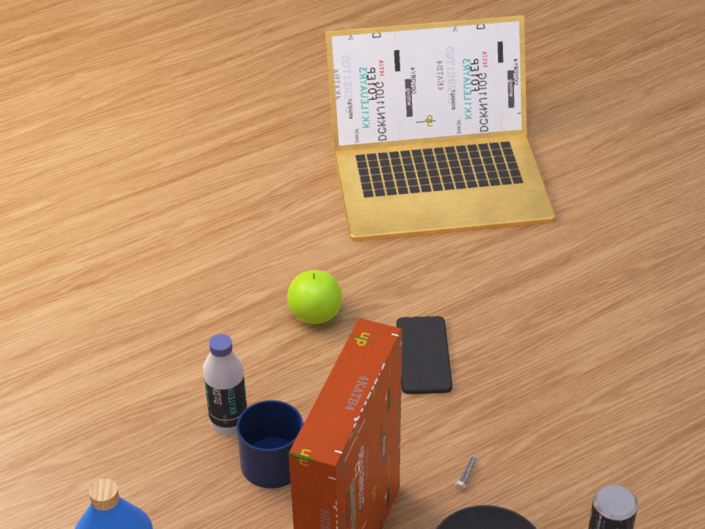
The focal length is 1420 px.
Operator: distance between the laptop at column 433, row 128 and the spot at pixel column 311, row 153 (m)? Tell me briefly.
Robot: ~0.21 m
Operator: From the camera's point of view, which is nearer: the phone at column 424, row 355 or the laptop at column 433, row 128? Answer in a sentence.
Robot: The phone is closer.
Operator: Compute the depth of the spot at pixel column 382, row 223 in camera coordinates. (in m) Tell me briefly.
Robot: 2.26 m or so.
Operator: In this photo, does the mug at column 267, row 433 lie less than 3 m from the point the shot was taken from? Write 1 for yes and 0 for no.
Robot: 1
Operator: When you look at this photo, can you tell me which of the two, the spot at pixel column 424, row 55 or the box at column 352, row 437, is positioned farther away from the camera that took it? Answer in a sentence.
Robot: That's the spot at pixel column 424, row 55.
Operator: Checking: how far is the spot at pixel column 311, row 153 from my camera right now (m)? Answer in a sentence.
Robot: I'd say 2.41 m.
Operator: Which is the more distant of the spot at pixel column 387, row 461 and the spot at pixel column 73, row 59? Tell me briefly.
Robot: Probably the spot at pixel column 73, row 59.
